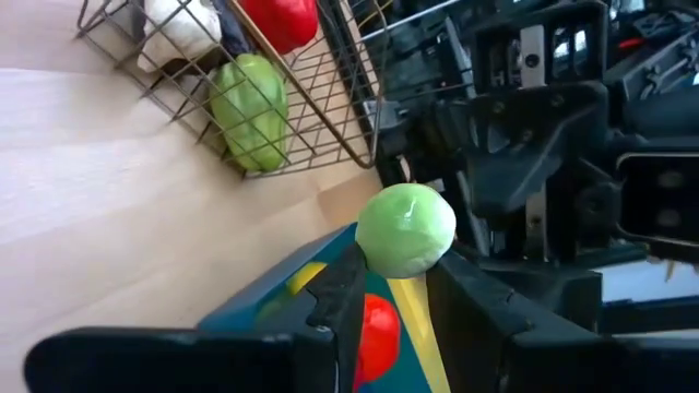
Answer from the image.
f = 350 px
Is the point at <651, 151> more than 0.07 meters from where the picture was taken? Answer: Yes.
